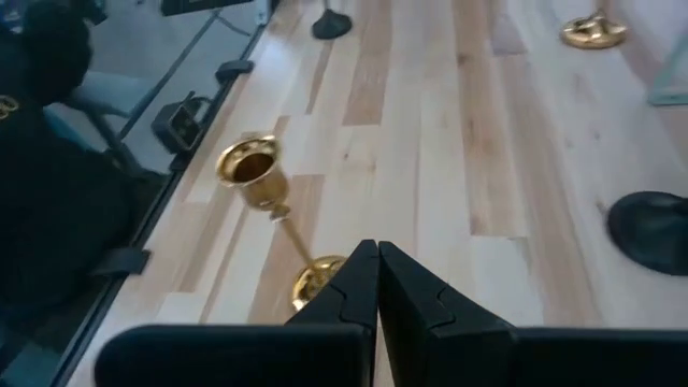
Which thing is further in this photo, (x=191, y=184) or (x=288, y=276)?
(x=191, y=184)

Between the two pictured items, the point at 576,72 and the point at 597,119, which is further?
the point at 576,72

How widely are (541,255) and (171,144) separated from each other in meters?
0.387

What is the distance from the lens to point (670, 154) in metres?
0.292

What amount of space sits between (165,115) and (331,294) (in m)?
0.395

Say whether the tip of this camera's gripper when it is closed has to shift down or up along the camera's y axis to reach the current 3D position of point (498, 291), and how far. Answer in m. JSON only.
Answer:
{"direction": "down", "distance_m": 0.051}

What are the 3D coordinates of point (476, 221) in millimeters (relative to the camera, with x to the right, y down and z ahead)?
(110, 22, 290)

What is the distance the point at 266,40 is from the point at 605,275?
21.60 inches

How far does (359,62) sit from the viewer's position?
0.475 m

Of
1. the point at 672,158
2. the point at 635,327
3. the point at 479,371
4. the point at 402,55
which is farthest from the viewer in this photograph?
the point at 402,55

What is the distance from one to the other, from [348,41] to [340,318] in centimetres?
51.9

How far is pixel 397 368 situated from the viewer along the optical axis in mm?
81

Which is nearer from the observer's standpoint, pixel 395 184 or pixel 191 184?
pixel 395 184

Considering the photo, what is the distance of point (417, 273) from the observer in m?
0.081

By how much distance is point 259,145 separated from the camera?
6.44 inches

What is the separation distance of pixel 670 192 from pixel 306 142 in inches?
12.91

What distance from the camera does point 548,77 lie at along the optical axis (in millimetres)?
381

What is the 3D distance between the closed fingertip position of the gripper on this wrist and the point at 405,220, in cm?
20.1

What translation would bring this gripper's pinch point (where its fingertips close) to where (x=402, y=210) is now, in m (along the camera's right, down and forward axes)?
(0.042, -0.006, 0.204)

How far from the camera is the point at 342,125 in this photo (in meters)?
0.401

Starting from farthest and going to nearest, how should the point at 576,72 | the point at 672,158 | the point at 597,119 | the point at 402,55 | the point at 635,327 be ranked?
the point at 402,55
the point at 576,72
the point at 597,119
the point at 672,158
the point at 635,327

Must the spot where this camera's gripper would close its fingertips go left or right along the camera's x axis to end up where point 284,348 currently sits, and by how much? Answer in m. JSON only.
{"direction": "left", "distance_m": 0.016}

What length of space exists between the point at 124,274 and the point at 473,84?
1.373 feet

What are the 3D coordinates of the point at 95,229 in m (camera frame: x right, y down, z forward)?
(-0.270, 0.036, 0.374)

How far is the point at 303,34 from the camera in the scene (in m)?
0.557

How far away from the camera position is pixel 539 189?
0.974 feet

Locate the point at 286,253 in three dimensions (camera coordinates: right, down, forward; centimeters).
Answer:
(-5.1, 5.1, 30.9)
